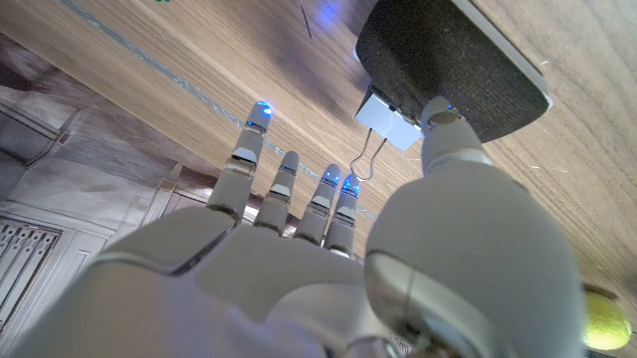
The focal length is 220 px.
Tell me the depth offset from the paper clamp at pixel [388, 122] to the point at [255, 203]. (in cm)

40.5 centimetres.

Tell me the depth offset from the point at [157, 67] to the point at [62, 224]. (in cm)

7.3 centimetres.

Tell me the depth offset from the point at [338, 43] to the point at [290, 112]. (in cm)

8.8 centimetres.

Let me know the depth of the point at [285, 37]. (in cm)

18.4 centimetres.

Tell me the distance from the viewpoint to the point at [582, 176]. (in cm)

17.7 centimetres.

